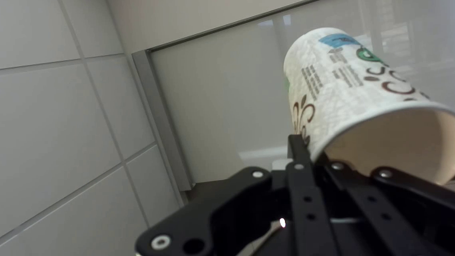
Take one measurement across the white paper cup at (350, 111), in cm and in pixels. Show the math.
Real span: about 12.5 cm
Edge pixels: (283, 62), (447, 182)
Apparent span = sqrt((447 - 283)^2 + (182 - 62)^2) = 203 px
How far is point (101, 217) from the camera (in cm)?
122.4
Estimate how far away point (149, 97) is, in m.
1.60
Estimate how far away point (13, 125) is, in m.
0.97
